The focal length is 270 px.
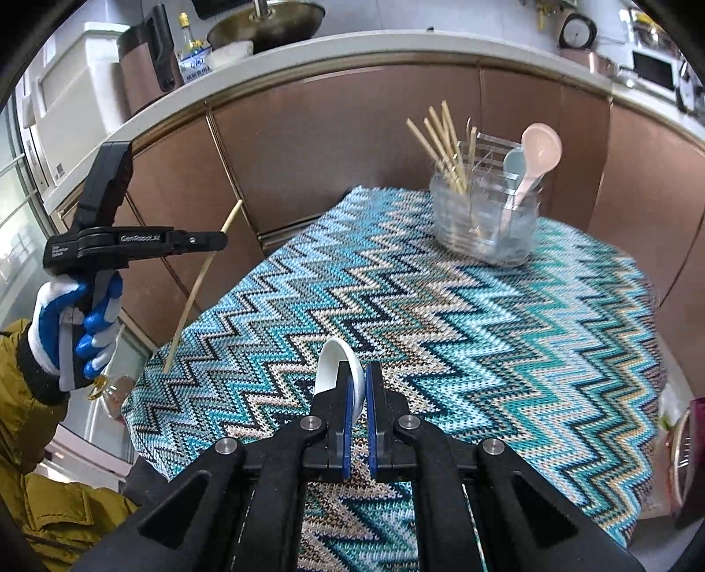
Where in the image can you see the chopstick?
(198, 286)

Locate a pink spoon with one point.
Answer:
(539,152)

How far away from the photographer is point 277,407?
0.242 meters

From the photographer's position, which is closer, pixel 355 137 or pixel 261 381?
pixel 261 381

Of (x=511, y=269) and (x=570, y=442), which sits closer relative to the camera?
(x=570, y=442)

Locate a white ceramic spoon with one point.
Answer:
(332, 363)

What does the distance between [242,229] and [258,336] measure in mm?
343

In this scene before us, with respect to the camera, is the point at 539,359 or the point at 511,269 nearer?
the point at 539,359

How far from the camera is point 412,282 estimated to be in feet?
1.080

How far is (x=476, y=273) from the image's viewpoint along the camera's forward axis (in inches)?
12.52

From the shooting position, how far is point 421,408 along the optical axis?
219mm

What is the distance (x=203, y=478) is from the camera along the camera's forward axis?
0.046 m

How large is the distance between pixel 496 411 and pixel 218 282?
2.176 ft

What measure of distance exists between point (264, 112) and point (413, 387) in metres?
0.509

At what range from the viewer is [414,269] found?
34.4 cm

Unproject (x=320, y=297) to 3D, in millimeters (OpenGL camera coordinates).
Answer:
(-49, 2, -341)

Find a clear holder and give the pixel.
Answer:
[484,225]

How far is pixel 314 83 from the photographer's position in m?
0.375

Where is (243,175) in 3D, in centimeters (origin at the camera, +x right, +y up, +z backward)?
(-23.3, 25.1, -47.4)

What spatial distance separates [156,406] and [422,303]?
1.181 ft

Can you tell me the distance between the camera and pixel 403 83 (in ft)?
1.316

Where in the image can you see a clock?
(577,30)
